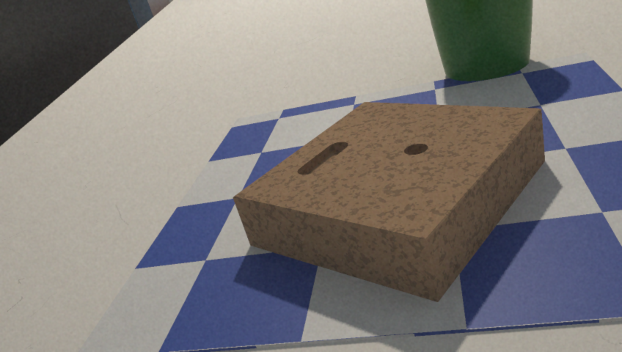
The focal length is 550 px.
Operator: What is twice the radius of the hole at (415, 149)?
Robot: About 1.1 centimeters.
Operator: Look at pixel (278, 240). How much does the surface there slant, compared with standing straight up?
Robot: About 0°.
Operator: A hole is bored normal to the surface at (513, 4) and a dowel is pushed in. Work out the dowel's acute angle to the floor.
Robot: About 5°.
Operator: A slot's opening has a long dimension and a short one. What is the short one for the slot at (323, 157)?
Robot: About 1.1 centimeters.
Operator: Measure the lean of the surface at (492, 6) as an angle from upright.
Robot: About 4°.
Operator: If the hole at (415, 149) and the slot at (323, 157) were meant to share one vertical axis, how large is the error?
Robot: About 4.5 centimeters.
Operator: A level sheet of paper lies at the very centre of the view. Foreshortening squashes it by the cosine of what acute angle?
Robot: About 64°.
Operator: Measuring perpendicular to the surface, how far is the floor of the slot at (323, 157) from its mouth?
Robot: About 0.5 centimeters.
